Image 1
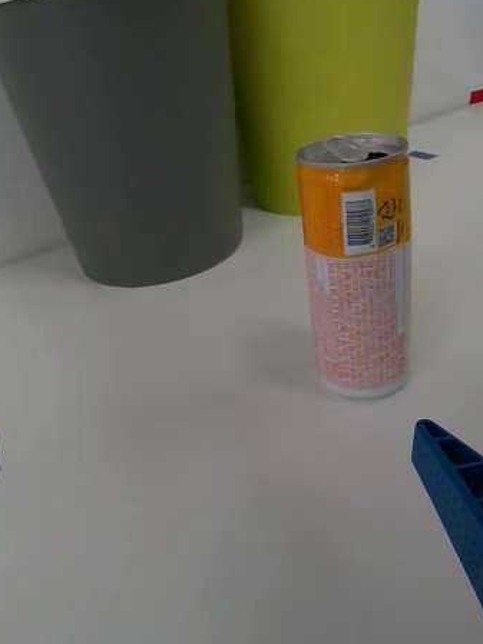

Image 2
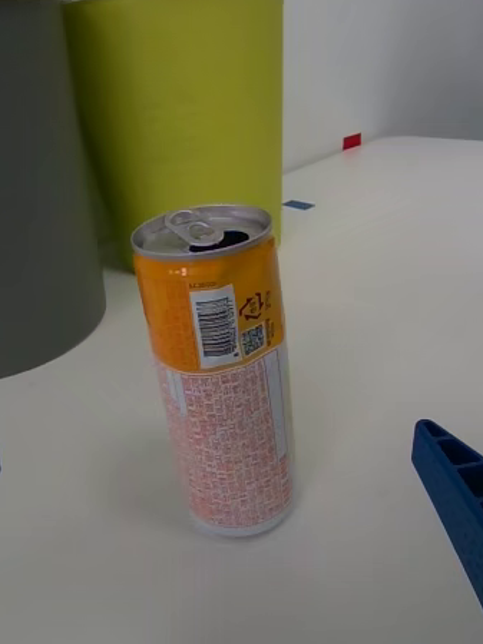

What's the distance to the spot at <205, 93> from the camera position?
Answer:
0.403 m
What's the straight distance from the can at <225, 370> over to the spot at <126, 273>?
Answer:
0.339 m
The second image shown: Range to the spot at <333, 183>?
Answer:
0.689 m
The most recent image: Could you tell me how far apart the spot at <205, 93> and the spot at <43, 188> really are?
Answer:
0.142 m
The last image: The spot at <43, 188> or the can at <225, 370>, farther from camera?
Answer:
the spot at <43, 188>
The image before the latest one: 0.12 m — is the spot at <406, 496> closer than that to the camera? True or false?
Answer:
false
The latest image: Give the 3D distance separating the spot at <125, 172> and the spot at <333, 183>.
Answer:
0.325 m
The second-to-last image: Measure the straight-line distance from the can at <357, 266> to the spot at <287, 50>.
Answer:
0.278 m
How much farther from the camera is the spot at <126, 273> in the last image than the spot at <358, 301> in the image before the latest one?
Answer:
0.242 m
